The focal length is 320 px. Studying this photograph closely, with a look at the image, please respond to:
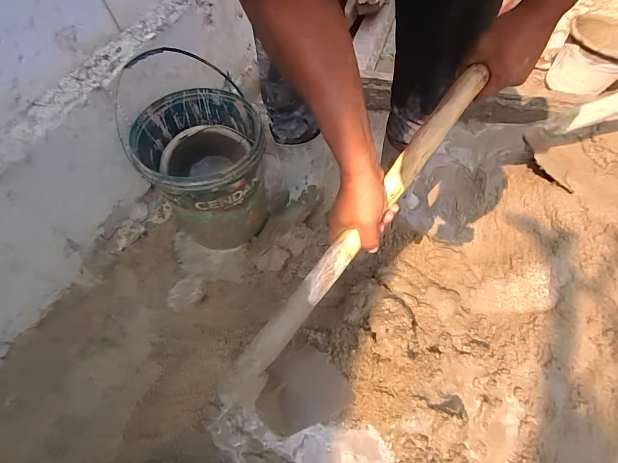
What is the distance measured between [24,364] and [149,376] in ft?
0.961

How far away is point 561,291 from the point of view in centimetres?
77.6

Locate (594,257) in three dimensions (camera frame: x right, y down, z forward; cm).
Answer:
(68.8, 6.2, 76.3)

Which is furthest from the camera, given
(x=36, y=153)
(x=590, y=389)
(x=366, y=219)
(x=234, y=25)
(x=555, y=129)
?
(x=234, y=25)

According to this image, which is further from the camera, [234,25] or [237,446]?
[234,25]

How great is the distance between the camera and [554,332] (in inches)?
30.17

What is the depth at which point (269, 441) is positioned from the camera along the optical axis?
681 mm

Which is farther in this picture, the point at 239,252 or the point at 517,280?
the point at 239,252

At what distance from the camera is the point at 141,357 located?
2.666 ft

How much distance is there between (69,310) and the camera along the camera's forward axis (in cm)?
81.7

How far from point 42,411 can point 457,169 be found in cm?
135.5

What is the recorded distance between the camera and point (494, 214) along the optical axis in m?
0.939

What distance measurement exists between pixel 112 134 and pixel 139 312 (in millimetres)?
481

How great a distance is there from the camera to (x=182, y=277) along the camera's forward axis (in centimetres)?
94.6

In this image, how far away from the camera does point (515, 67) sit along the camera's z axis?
0.420 metres

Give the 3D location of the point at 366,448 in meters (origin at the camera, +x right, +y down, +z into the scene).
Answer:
(0.123, 0.463, 0.677)

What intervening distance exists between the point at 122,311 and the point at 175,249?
0.219m

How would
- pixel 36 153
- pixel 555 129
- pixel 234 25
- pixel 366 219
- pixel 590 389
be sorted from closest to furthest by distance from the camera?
pixel 366 219 < pixel 36 153 < pixel 590 389 < pixel 555 129 < pixel 234 25

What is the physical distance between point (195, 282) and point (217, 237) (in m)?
0.149

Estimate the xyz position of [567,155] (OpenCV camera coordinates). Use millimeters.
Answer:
(817, -241, 1003)

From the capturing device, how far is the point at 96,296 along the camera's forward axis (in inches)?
33.87

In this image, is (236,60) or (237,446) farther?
(236,60)

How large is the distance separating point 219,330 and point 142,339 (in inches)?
8.36
